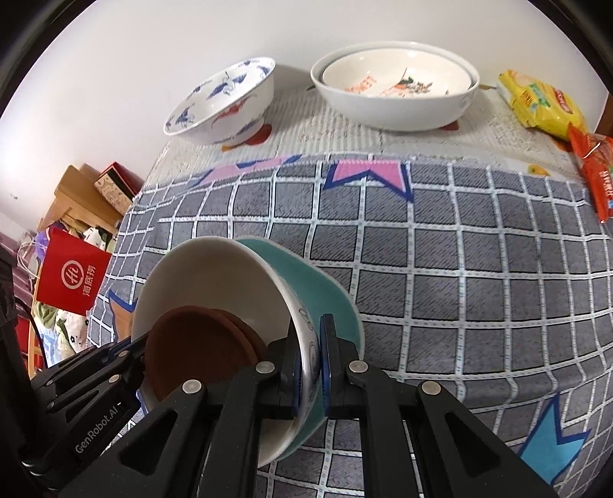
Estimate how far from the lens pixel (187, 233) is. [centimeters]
approximately 23.2 cm
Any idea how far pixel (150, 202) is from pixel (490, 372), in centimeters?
approximately 47.1 cm
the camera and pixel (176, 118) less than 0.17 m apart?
no
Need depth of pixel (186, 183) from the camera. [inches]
approximately 11.3 in
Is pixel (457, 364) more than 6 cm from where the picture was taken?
yes
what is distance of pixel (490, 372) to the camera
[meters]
approximately 0.119 m
